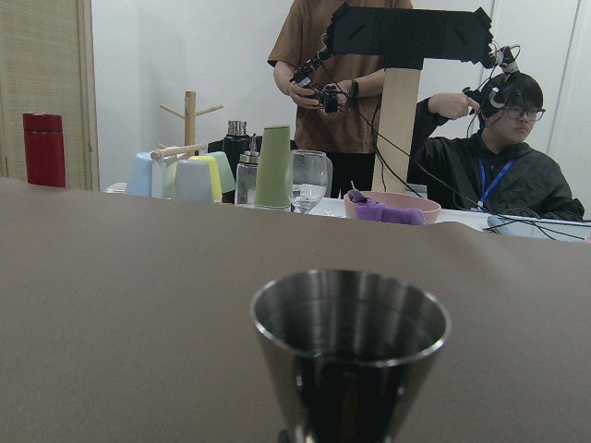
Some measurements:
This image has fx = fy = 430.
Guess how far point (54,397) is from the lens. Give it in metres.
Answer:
The depth is 0.237m.
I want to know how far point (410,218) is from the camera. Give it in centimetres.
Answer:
Depth: 78.3cm.
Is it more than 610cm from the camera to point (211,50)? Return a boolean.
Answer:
false
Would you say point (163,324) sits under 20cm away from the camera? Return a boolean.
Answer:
false
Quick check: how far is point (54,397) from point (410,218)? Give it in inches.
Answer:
~25.7in
